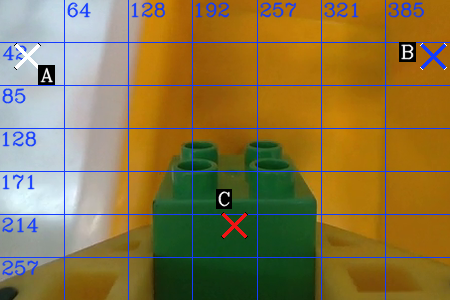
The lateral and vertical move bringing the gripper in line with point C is 0.0 cm right and 1.8 cm up.
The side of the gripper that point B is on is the right.
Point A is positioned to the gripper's left.
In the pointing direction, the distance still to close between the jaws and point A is 11.9 cm.
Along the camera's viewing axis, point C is 7.3 cm out.
